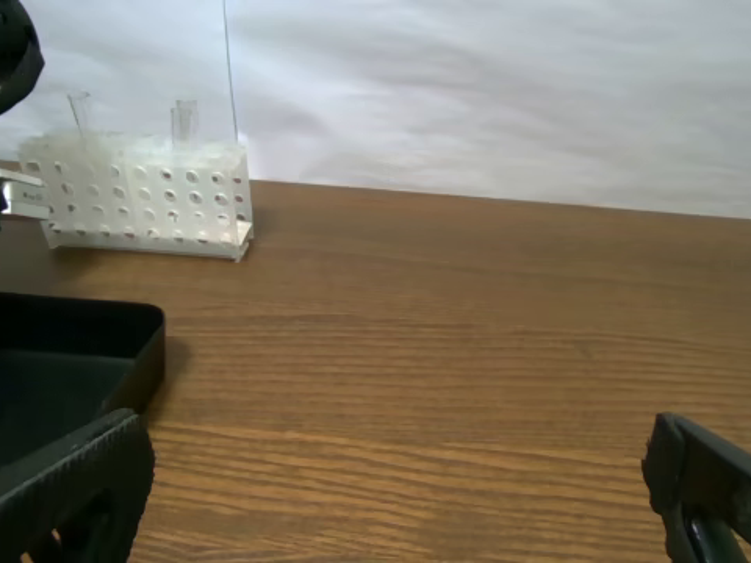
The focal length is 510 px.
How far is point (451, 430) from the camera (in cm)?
31.9
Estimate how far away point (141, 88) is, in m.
0.582
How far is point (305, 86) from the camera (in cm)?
57.4
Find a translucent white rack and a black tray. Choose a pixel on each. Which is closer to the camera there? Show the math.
Translucent white rack: at (146, 193), depth: about 44.1 cm
Black tray: at (71, 352), depth: about 34.9 cm
Comparison: 34.9 < 44.1
Closer to the camera: black tray
